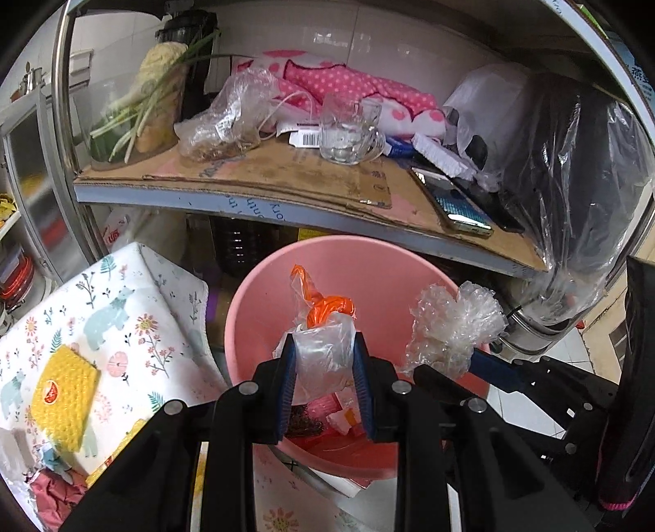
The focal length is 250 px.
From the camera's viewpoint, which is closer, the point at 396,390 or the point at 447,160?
the point at 396,390

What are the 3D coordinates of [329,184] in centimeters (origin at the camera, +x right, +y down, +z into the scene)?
(0.4, -10.7, 27.5)

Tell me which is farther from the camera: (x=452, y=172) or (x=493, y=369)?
(x=452, y=172)

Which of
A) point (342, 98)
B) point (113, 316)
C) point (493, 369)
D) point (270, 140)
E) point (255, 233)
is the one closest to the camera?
point (493, 369)

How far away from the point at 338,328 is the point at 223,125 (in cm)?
27.6

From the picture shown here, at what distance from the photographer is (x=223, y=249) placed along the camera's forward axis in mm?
617

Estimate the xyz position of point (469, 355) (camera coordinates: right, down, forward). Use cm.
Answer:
(9.3, 5.0, 13.8)

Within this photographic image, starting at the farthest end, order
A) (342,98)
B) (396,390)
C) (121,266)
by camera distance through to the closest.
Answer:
(342,98) → (121,266) → (396,390)

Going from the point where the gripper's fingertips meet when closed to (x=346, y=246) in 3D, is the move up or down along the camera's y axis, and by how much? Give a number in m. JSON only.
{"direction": "up", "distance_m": 0.068}

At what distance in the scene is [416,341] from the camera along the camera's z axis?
158mm

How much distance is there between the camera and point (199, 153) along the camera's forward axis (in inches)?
10.54

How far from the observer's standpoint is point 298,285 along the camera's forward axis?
151mm

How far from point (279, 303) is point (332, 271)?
0.07 metres

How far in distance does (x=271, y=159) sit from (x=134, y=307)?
0.792ft

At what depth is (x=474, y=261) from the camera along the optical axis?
298mm

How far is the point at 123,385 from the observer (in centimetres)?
12.6

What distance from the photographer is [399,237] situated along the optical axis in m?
0.28

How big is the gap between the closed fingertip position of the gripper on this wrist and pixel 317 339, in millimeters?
20

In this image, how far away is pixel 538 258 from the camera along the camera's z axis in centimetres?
27.7

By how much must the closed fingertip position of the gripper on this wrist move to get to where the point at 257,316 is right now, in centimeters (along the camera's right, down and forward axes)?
(-5.7, -0.2, 7.5)

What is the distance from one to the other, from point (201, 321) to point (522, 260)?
0.43 metres

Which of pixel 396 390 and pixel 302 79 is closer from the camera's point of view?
pixel 396 390

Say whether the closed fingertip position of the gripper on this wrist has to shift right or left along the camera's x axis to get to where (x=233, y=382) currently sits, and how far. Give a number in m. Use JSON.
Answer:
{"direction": "left", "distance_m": 0.056}

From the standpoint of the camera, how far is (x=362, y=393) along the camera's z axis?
0.09 metres

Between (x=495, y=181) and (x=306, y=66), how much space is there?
0.43m

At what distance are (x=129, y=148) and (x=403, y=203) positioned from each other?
40.6 cm

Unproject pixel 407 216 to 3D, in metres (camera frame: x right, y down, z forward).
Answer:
(0.093, -0.070, 0.269)
